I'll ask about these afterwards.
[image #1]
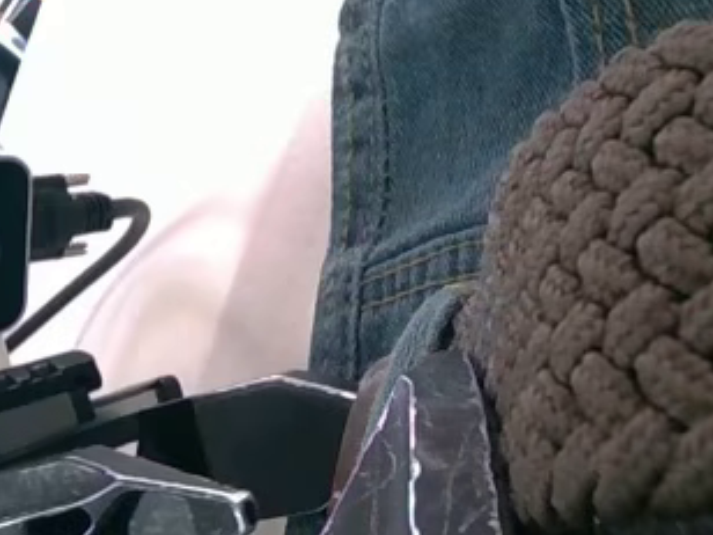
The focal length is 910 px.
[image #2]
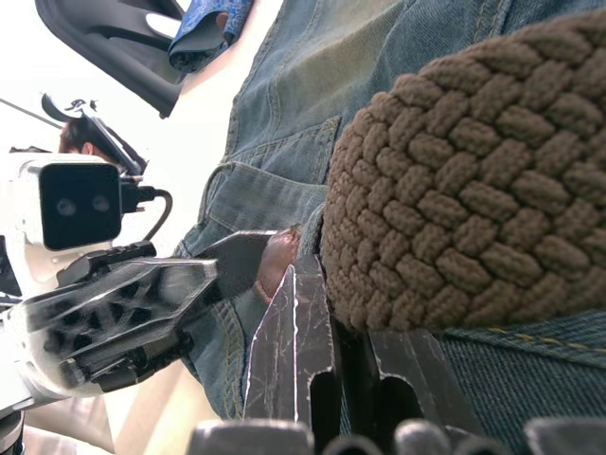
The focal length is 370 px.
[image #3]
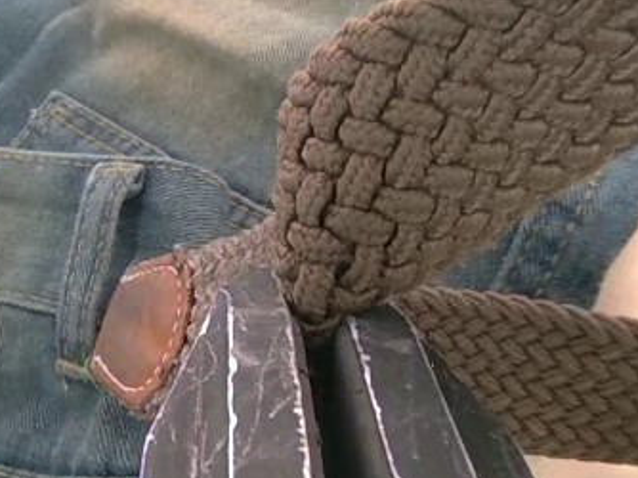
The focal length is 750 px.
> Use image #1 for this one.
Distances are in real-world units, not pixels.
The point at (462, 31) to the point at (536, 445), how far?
13.2 centimeters
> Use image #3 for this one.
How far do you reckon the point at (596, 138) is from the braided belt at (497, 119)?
1.3 centimeters
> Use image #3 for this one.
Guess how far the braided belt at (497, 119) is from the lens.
8.3 centimeters
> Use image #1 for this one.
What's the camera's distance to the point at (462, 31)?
18.3 centimeters
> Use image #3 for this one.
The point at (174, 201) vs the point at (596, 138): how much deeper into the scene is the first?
10.0 centimeters
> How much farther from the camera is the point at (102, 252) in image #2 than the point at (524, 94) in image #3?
8.6 centimeters
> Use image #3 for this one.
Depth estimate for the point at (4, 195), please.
19.6 centimeters
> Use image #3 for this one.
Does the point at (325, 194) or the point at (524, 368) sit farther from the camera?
the point at (524, 368)
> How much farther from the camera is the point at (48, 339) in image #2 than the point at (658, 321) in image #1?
7.9 centimeters
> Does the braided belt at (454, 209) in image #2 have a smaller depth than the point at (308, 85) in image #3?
yes
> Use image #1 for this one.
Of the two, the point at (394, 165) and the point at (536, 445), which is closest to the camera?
the point at (536, 445)
